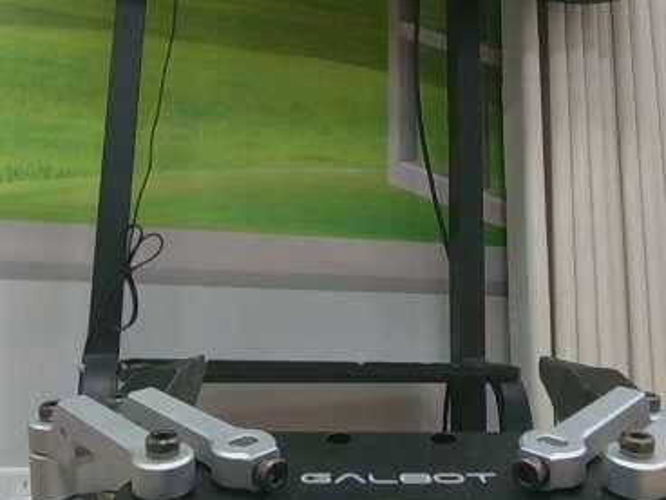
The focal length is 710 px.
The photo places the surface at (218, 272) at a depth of 109.1 cm.
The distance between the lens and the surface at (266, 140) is 113.2 cm.
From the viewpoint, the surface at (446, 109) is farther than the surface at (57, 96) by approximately 16.6 cm.
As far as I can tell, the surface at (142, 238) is 106.8 cm from the camera.
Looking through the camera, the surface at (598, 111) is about 113.9 cm away.
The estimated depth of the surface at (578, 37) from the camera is 114.7 cm.
